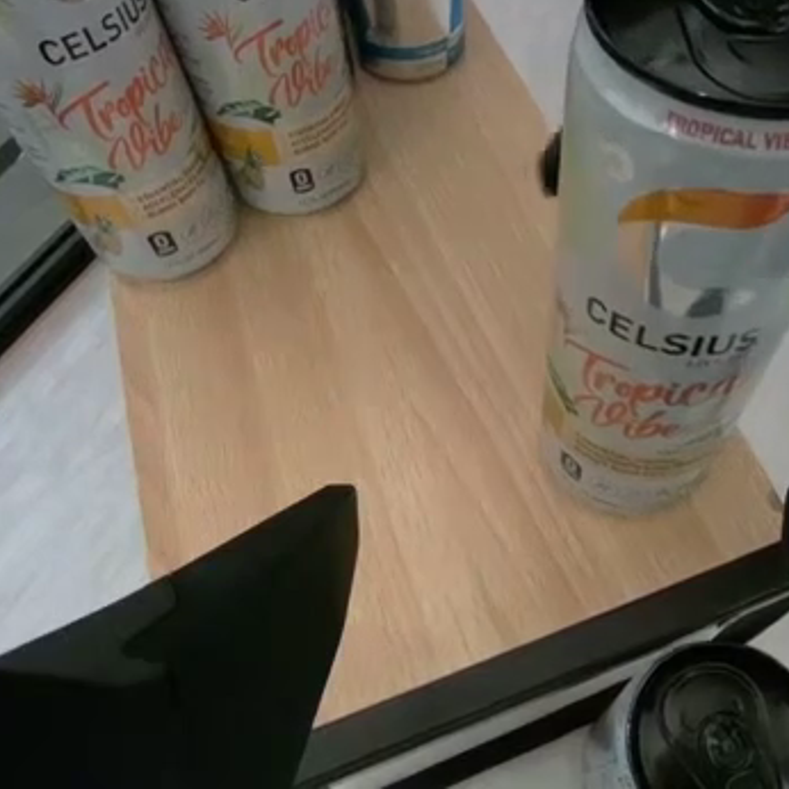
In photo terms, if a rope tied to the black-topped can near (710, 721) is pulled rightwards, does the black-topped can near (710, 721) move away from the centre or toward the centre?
away from the centre
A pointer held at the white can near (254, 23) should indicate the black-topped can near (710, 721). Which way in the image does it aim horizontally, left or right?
right
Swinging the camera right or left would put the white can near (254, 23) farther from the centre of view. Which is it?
right
